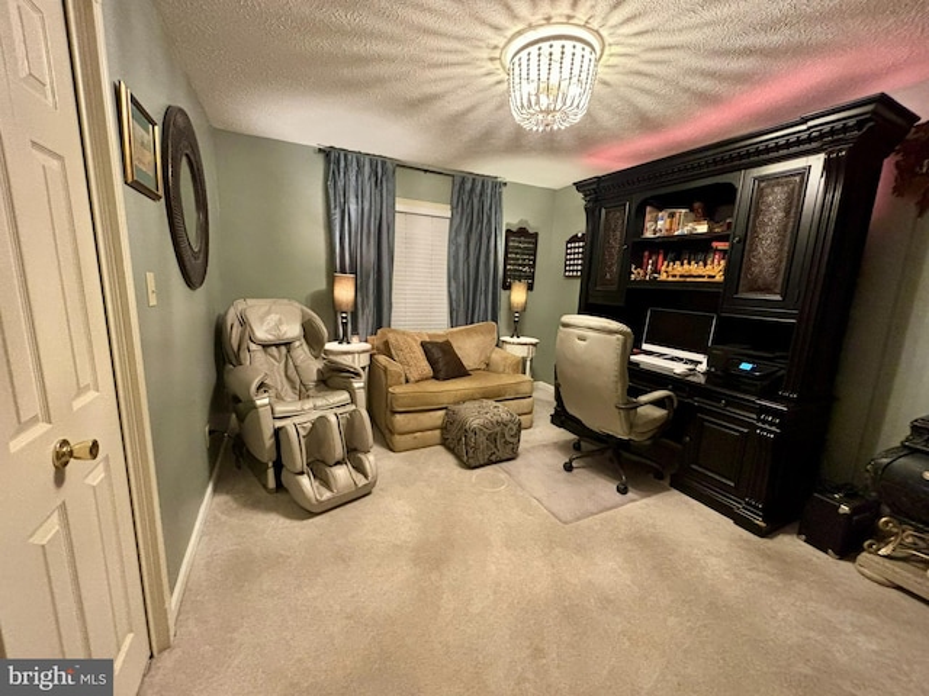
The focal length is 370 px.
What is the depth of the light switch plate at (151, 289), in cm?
137.8
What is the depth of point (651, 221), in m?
2.873
